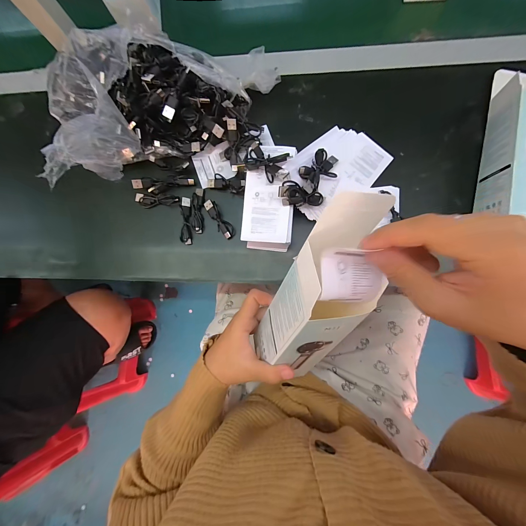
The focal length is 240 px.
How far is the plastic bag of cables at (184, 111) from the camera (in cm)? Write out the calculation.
Edge pixels: (47, 99), (280, 80)
Real size ≈ 29.9 cm
Size in pixels = sqrt((280 - 47)^2 + (99 - 80)^2) = 234 px
Depth = focal length * real size / size in pixels = 240 * 29.9 / 234 = 30.7 cm
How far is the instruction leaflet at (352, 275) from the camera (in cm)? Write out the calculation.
Edge pixels: (320, 277), (385, 277)
Real size ≈ 4.7 cm
Size in pixels = 385 - 320 = 65 px
Depth = focal length * real size / size in pixels = 240 * 4.7 / 65 = 17.4 cm
